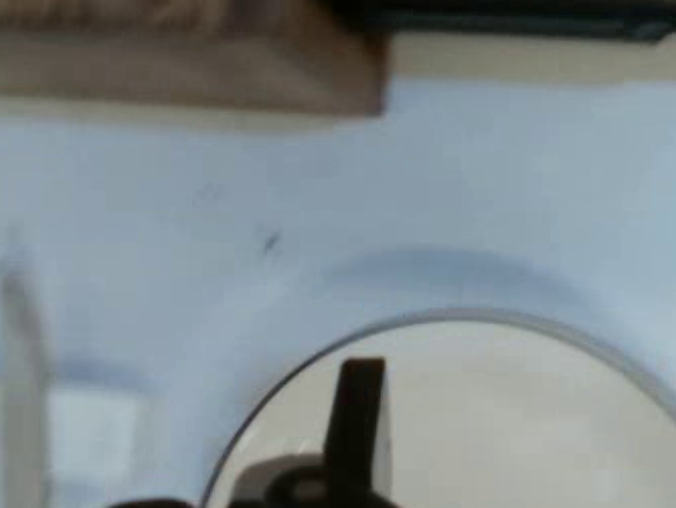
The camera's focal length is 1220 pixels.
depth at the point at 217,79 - 37.5 cm
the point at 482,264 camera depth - 42.1 cm
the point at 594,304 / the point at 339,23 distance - 13.1 cm
